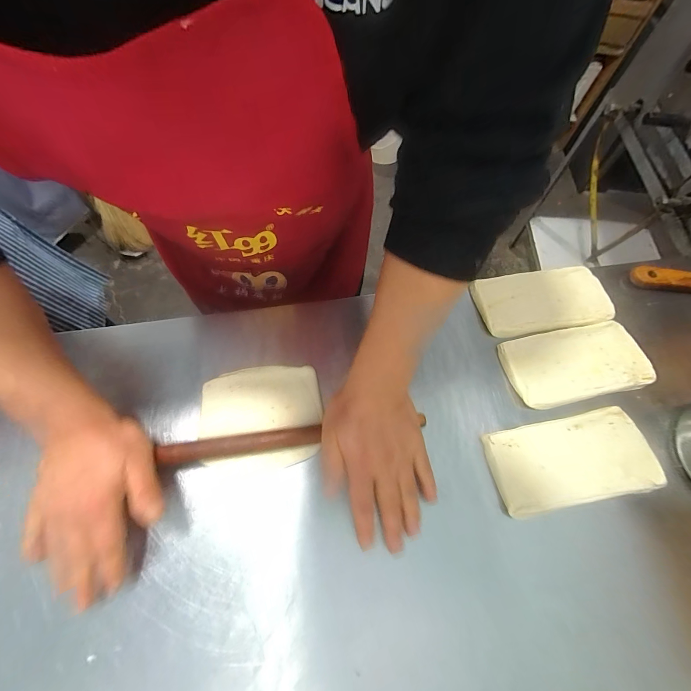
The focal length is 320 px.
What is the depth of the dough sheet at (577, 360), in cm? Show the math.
Opposite edges: (508, 379), (641, 349)
Actual span ≈ 17.5 cm
Span in the image = √((641 − 508)² + (379 − 349)²) = 136 px
Depth = focal length × actual span ÷ span in the image = 320 × 17.5 ÷ 136 = 41.2 cm
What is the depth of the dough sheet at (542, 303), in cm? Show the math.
Opposite edges: (477, 311), (605, 291)
Actual span ≈ 18.1 cm
Span in the image = √((605 − 477)² + (311 − 291)²) = 130 px
Depth = focal length × actual span ÷ span in the image = 320 × 18.1 ÷ 130 = 44.6 cm
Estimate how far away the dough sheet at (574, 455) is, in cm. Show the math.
Opposite edges: (492, 480), (649, 444)
Actual span ≈ 18.1 cm
Span in the image = √((649 − 492)² + (480 − 444)²) = 161 px
Depth = focal length × actual span ÷ span in the image = 320 × 18.1 ÷ 161 = 36.0 cm
